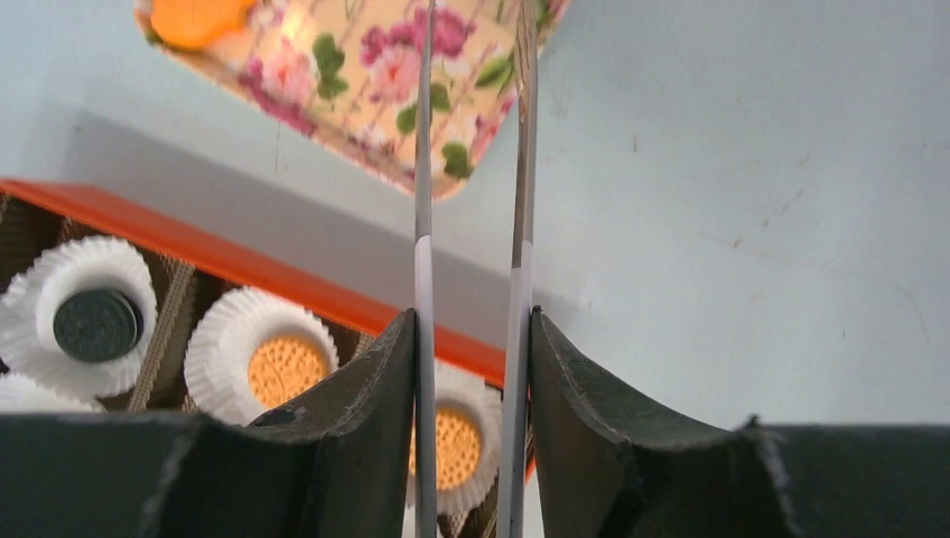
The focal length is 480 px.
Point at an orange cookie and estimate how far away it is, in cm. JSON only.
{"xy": [288, 361], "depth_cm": 28.6}
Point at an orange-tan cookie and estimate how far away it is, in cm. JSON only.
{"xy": [456, 428], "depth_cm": 29.0}
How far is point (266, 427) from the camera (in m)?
0.066
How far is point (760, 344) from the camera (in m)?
0.303
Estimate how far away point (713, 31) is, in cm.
28.4
